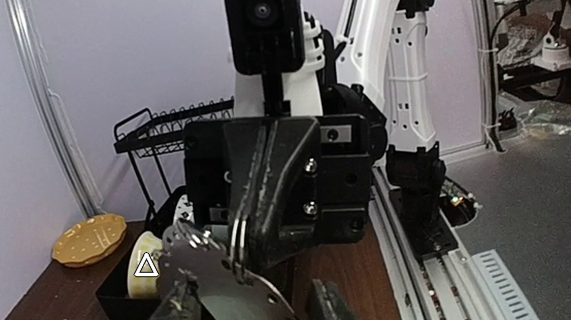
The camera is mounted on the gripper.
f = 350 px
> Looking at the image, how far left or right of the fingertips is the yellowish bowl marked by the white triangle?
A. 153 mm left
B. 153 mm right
A
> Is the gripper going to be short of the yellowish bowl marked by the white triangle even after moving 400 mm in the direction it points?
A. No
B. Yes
A
